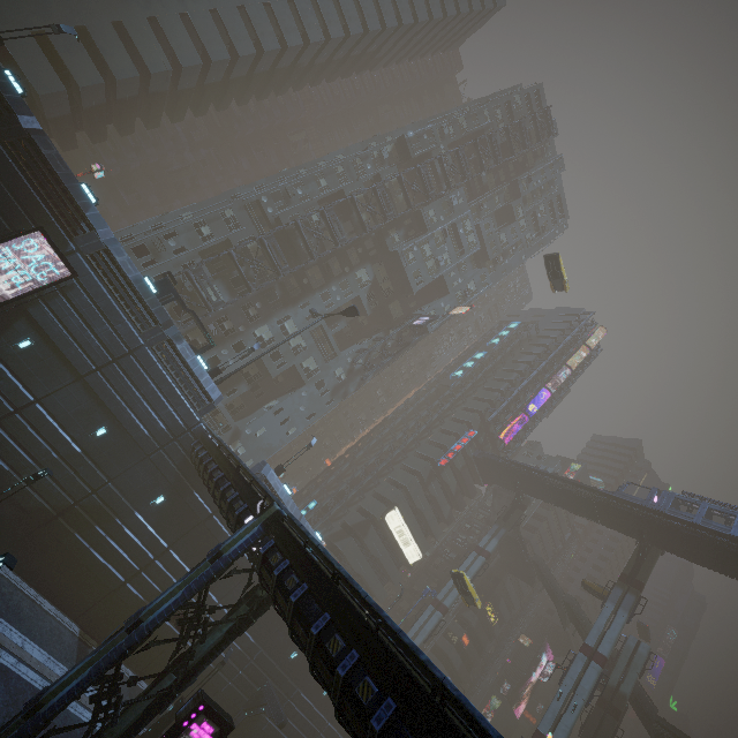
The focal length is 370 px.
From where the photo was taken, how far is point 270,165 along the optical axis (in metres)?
71.6

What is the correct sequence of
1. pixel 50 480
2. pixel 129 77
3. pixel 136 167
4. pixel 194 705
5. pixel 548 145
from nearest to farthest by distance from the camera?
pixel 194 705
pixel 50 480
pixel 129 77
pixel 136 167
pixel 548 145

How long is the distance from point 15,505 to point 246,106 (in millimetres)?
70123

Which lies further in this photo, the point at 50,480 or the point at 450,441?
the point at 450,441

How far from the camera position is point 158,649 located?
975 inches

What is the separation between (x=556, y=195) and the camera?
70062 mm

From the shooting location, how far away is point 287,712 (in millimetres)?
30703

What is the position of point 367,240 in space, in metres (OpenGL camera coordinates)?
(-0.22, 16.56, -47.53)

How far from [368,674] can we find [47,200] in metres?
25.9

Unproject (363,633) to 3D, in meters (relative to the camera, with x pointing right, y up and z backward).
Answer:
(-0.12, -6.15, -8.58)

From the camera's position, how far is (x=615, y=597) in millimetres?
39219

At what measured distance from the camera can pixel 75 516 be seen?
2134 centimetres

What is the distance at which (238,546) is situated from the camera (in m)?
13.4

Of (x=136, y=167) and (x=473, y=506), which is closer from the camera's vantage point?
(x=136, y=167)

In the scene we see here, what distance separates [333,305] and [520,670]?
8232 cm

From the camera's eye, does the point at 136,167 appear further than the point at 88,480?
Yes

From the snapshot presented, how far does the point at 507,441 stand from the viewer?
60375 millimetres

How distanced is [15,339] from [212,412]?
2129 centimetres

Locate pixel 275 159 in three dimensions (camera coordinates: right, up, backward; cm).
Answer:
(-1827, 4070, -7175)

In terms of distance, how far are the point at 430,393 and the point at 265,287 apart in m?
41.0

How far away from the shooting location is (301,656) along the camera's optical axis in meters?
31.2

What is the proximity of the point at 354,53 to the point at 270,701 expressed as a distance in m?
70.4

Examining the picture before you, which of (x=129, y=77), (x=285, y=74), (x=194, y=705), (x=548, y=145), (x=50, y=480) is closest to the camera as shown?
(x=194, y=705)
